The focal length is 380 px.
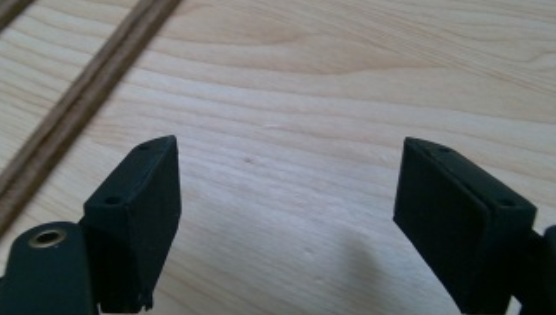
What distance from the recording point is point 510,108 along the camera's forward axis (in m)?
0.151

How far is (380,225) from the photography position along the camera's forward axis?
0.125 m

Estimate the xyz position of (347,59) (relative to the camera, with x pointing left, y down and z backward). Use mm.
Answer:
(-29, -42, -161)

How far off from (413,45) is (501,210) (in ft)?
0.383

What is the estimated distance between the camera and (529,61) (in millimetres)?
164

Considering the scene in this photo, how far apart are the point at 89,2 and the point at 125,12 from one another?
0.021m

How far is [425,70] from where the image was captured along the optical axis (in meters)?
0.160

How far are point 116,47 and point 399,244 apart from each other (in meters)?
0.137

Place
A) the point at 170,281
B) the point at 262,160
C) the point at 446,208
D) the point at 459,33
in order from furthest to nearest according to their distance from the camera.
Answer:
the point at 459,33 → the point at 262,160 → the point at 170,281 → the point at 446,208

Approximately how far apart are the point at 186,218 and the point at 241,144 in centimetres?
3.4

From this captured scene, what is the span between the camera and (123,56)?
157mm

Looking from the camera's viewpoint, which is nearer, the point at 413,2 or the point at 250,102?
the point at 250,102

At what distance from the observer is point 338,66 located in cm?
15.9

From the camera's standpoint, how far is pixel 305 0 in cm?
17.9

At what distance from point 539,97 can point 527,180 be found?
41mm

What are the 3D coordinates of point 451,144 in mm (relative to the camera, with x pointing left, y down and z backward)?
(-63, -5, -142)

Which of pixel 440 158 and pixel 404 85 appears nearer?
pixel 440 158

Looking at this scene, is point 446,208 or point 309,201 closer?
point 446,208

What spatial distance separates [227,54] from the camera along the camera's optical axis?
160 millimetres

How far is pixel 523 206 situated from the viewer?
0.067 metres

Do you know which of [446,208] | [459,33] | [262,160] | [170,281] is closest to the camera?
[446,208]

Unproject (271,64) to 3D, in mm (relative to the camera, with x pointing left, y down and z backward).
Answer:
(3, -39, -158)

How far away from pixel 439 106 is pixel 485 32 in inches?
2.06
